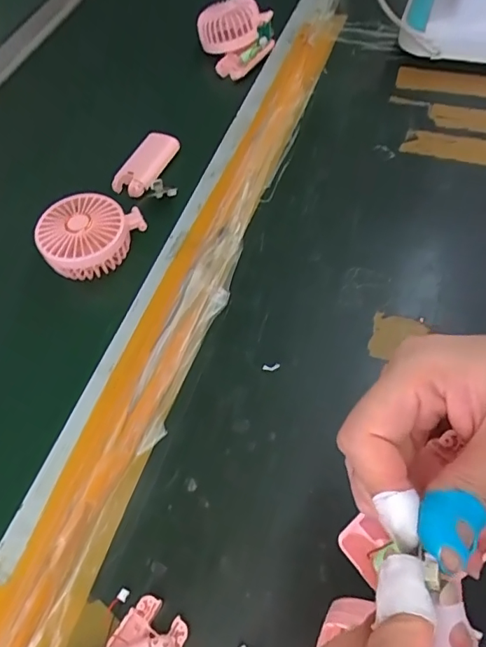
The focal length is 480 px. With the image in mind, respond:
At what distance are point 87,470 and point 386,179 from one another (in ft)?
1.459

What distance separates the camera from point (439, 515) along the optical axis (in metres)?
0.158

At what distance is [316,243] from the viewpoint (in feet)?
1.746

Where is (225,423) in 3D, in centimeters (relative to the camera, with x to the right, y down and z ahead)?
(-1.6, 8.7, 41.9)

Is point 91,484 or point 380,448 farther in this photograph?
point 91,484

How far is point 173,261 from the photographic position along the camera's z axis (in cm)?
48.6

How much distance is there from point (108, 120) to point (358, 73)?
416 millimetres

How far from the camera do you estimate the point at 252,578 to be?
0.350 metres

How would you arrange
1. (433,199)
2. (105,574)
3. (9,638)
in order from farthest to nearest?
(433,199) → (105,574) → (9,638)

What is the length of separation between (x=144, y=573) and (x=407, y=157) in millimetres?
509

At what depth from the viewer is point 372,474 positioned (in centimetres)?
16.9

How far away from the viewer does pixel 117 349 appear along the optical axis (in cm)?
43.2

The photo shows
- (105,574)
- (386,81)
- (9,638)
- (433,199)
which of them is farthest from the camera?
(386,81)

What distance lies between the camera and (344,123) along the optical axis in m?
0.606

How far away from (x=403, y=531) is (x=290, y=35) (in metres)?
0.704

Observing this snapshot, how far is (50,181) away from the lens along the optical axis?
0.834 meters

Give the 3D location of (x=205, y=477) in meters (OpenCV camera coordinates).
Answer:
(-0.031, 0.126, 0.393)

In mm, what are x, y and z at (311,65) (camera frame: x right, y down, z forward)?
(92, -348, 661)

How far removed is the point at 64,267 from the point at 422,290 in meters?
0.350

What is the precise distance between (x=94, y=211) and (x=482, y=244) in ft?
1.354

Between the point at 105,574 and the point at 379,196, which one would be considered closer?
the point at 105,574

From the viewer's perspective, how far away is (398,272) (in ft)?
1.610

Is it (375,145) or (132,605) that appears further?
(375,145)
